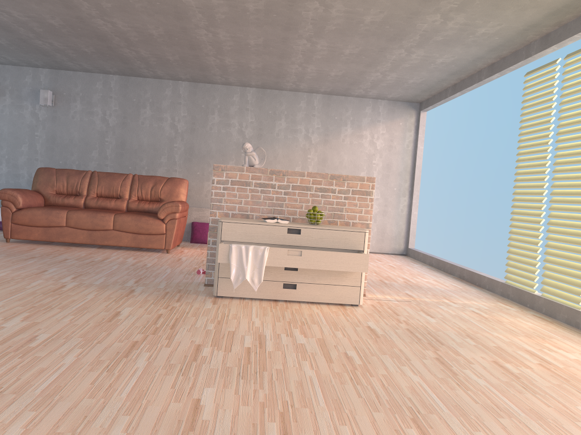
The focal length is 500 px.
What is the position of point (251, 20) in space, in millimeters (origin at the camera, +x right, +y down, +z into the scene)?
(-370, -1876, 4788)

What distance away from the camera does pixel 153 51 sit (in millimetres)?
6172

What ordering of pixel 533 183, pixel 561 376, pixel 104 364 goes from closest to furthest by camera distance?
pixel 104 364 < pixel 561 376 < pixel 533 183

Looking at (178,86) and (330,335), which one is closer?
(330,335)

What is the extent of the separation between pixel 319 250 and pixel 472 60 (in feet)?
10.6

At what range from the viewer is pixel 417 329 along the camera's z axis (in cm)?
340

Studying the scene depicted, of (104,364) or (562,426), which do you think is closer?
(562,426)

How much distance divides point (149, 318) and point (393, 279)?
3.12m

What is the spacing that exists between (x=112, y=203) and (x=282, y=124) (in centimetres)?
288

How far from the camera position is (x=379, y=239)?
321 inches

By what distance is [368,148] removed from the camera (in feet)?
26.5

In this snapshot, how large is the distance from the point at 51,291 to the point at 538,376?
324 cm

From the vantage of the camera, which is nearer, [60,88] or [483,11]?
[483,11]

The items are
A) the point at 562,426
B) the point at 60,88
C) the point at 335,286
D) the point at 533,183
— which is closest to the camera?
the point at 562,426

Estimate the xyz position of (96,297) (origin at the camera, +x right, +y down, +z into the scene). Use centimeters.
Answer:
(-139, 58, 361)

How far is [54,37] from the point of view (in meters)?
5.91

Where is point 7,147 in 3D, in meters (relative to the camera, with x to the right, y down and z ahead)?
(-4.32, -1.07, 7.69)

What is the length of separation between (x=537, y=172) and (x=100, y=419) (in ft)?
13.8

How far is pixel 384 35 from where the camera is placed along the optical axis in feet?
16.2

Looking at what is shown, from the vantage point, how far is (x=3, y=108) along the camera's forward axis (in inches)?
301

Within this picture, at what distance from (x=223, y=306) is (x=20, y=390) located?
178 centimetres

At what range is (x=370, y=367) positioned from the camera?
8.42 ft

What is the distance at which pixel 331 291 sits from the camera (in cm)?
396
